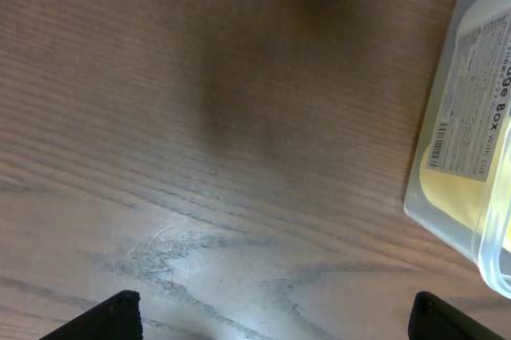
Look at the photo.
[request] What vertical offset, in the gripper frame, lies between the container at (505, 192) and the gripper's approach axis, in m?
[reply] up: 0.011 meters
[request] gripper pushed 0.03 meters where it points... still short of the container?
[reply] yes
[request] What lateral offset separates the container from the gripper's fingertips, in m?
[reply] right: 0.093 meters
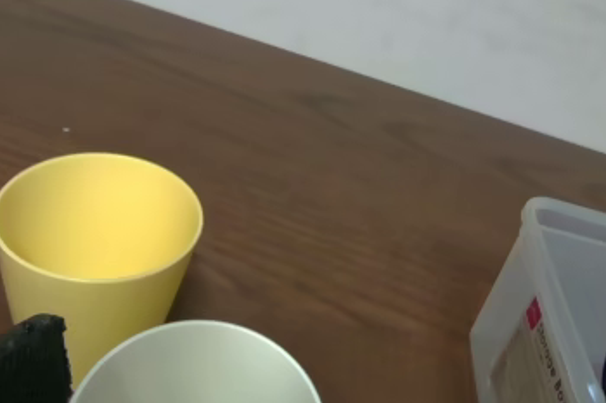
[request] What vertical offset, in the gripper frame, lies between the white cup at (196, 391) and the gripper's approach axis, in m?
[reply] down: 0.097 meters
[request] gripper pushed 0.18 meters where it points... still short of the white cup at (196, 391)?
[reply] no
[request] What lateral offset separates the yellow cup at (96, 213) from the gripper's fingertips, in m?
[reply] left: 0.113 meters
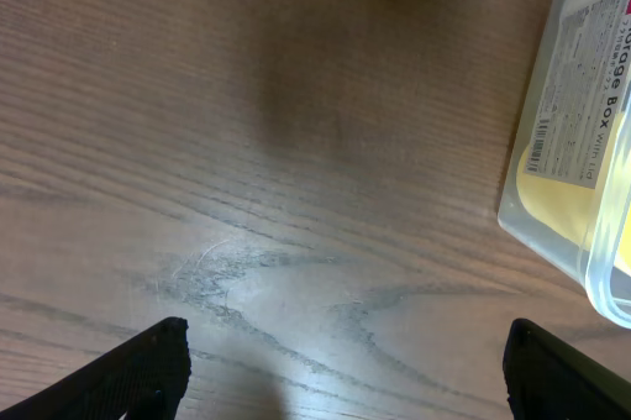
[request] What vertical offset, in the gripper frame, lies between the container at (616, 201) and the gripper's approach axis, in m?
[reply] up: 0.011 meters
[request] gripper pushed 0.02 meters where it points... still short of the container?
[reply] yes
[request] What lateral offset separates the container from the gripper's fingertips, in m?
[reply] right: 0.093 meters
